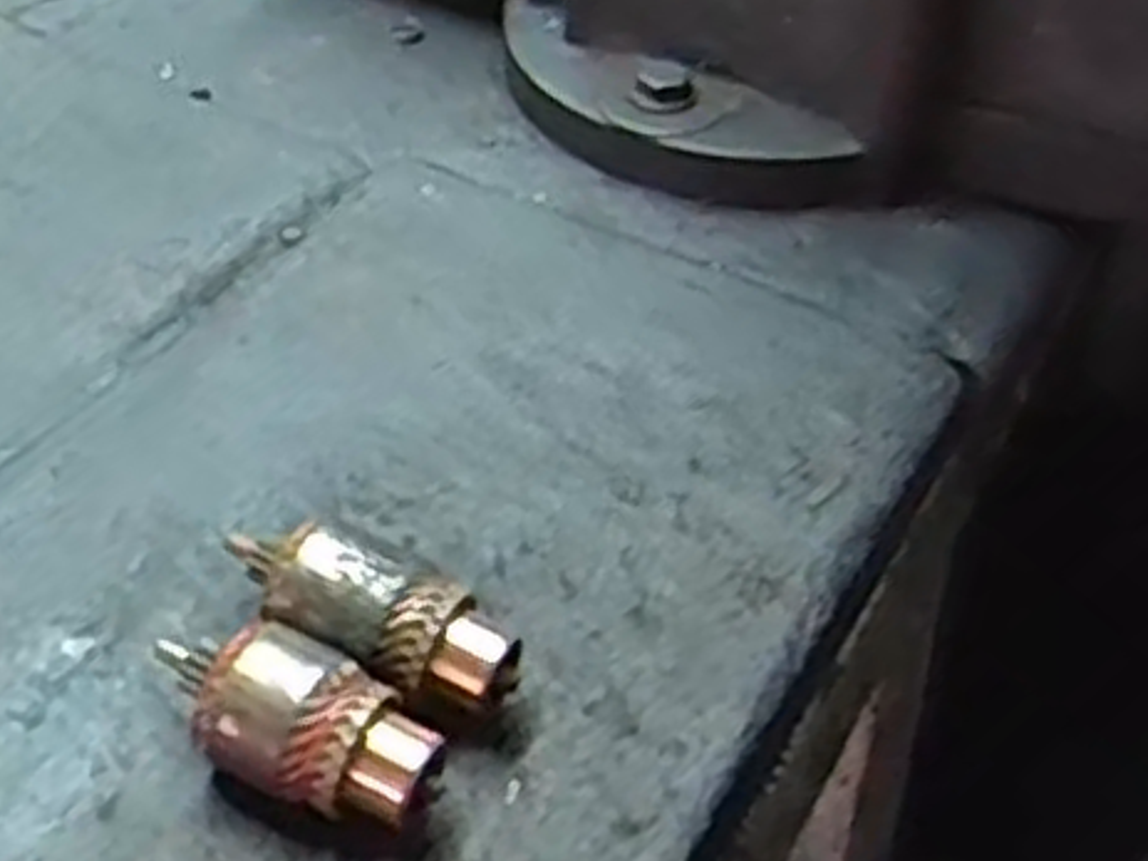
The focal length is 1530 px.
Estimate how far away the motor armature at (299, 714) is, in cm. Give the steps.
Edge pixels: (155, 646), (436, 789)
True size ≈ 9.5 cm
Size in the image = √((436 - 155)² + (789 - 646)²) = 315 px
Depth = focal length · true size / size in the image = 1530 · 9.5 / 315 = 46.1 cm
